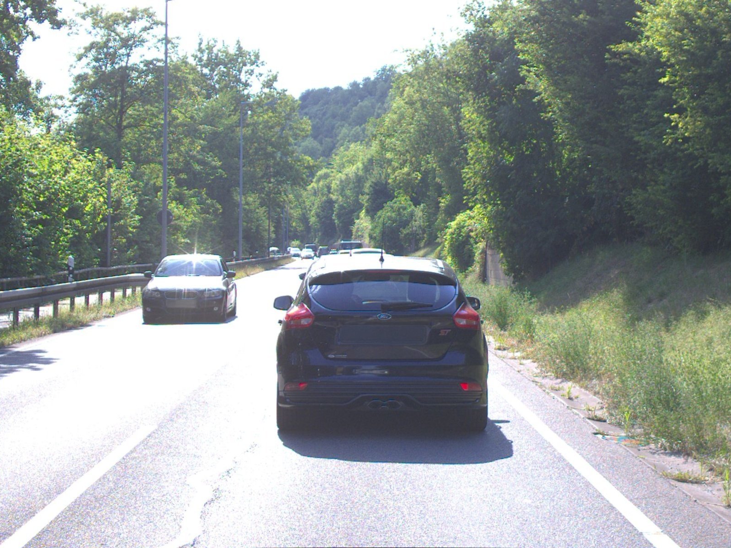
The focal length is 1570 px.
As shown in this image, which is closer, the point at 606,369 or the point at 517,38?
the point at 606,369

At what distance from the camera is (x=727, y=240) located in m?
29.5

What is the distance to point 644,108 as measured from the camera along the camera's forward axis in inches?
1122

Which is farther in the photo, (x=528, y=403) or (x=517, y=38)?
(x=517, y=38)

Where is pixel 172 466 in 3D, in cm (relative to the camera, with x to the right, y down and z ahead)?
(-137, 135, 1110)

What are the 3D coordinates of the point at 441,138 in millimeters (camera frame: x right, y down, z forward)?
(3796, -6699, 77920)

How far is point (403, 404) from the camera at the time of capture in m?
12.4

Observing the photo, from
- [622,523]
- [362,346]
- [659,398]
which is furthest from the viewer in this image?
[659,398]

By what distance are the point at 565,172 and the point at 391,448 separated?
27.7 metres

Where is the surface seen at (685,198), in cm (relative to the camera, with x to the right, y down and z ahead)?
(573, -133, 2800)

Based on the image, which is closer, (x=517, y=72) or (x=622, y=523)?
(x=622, y=523)

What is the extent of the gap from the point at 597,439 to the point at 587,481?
86.2 inches

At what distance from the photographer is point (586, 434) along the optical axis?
12.8 meters

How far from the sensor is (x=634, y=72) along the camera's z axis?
28.9 meters

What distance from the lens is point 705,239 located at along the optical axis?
94.0 ft

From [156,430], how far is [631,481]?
456 centimetres

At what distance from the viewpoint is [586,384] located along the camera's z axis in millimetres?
17434

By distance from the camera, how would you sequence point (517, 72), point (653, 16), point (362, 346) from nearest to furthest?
1. point (362, 346)
2. point (653, 16)
3. point (517, 72)

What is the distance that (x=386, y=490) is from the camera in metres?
9.80

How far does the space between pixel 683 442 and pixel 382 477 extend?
2.88 meters

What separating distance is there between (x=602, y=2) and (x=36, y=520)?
73.0ft

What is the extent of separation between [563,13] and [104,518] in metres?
23.9

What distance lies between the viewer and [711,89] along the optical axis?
24.3m
